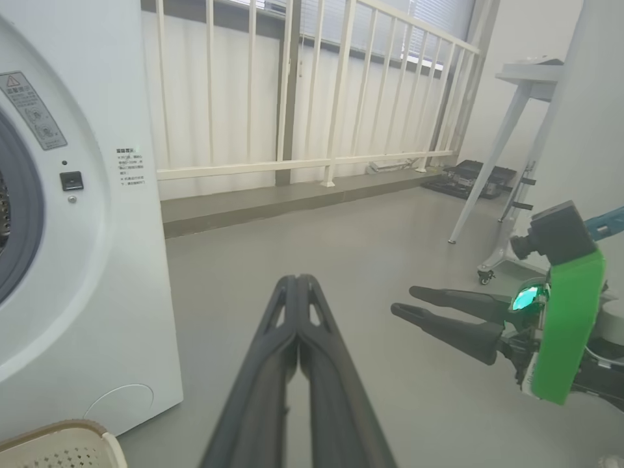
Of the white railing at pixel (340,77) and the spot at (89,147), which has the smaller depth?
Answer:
spot at (89,147)
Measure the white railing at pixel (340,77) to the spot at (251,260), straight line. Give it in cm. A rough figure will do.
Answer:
91
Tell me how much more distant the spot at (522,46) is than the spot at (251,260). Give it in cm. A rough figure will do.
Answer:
75
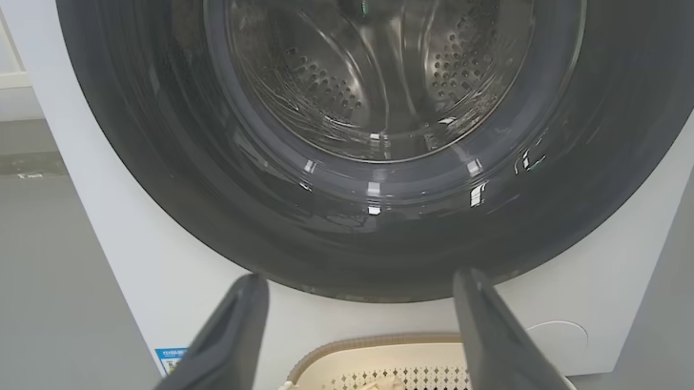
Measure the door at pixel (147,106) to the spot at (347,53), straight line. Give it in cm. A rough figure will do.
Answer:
17
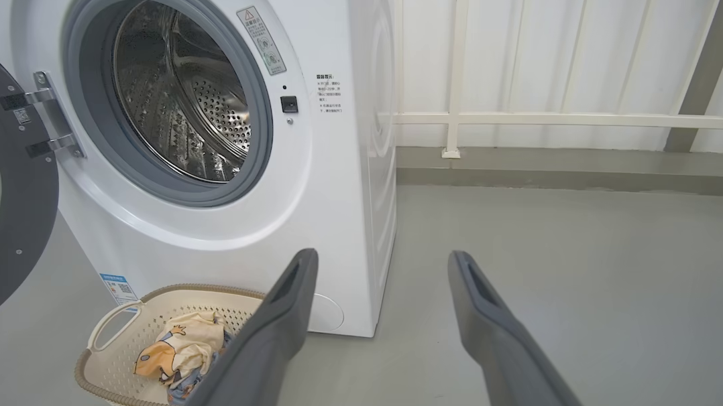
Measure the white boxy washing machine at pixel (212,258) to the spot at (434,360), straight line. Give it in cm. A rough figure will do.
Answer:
44
